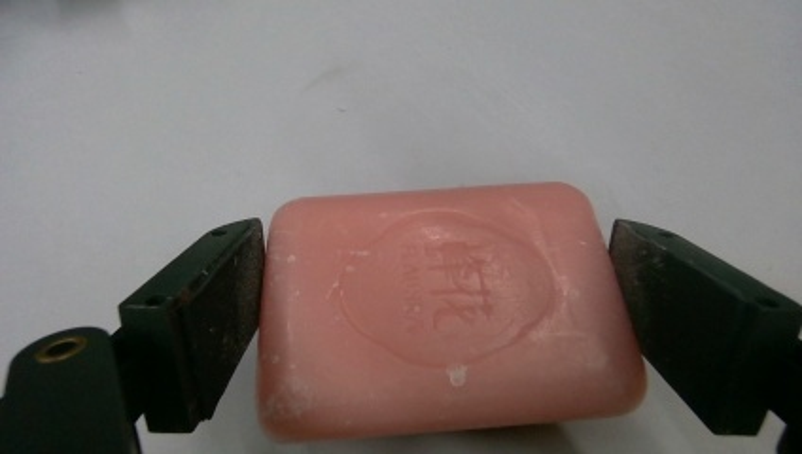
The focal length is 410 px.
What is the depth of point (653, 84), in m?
0.15
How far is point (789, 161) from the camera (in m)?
0.14
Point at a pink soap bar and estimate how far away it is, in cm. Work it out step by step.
Position in the image: (447, 322)
Opposite edges: (438, 191), (453, 427)
Span in pixels = sqrt((453 - 438)^2 + (427 - 191)^2) = 236 px
Physical span ≈ 4.3 cm
Depth = focal length * physical span / span in pixels = 410 * 4.3 / 236 = 7.5 cm
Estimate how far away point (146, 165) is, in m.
0.14
